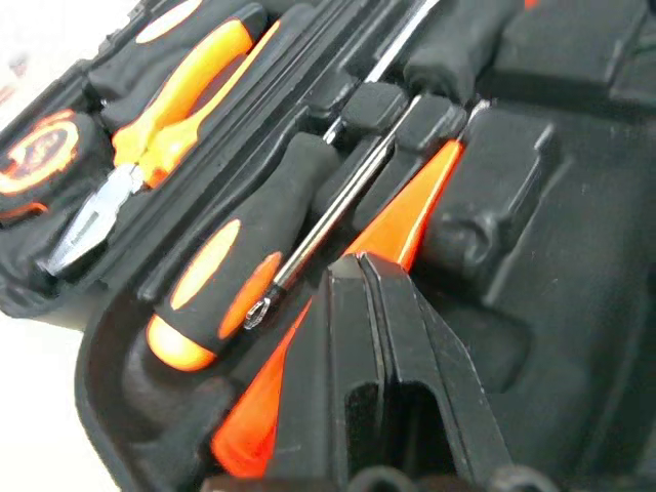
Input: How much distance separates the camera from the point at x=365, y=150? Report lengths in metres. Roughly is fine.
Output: 0.12
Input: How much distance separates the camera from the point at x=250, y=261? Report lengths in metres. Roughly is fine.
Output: 0.11
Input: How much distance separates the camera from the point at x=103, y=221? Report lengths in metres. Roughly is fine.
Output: 0.13
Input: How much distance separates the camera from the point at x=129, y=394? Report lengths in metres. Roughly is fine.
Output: 0.10
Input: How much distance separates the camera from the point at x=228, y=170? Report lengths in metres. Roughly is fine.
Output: 0.13
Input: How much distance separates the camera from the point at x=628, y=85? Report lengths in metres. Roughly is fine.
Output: 0.11
